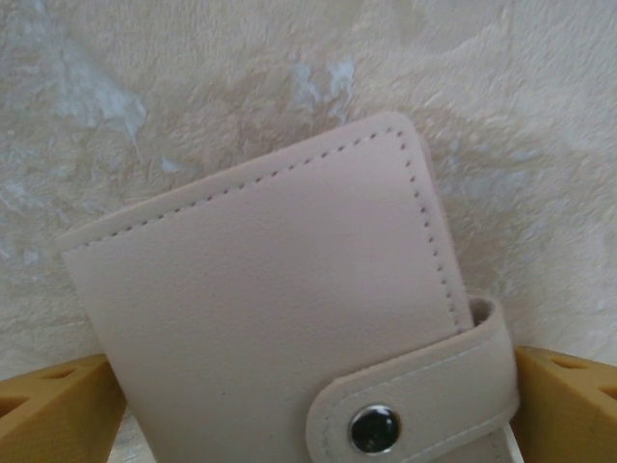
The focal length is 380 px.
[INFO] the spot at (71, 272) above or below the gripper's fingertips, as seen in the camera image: above
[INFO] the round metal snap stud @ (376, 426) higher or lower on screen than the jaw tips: lower
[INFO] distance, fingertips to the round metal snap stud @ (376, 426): 0.028m
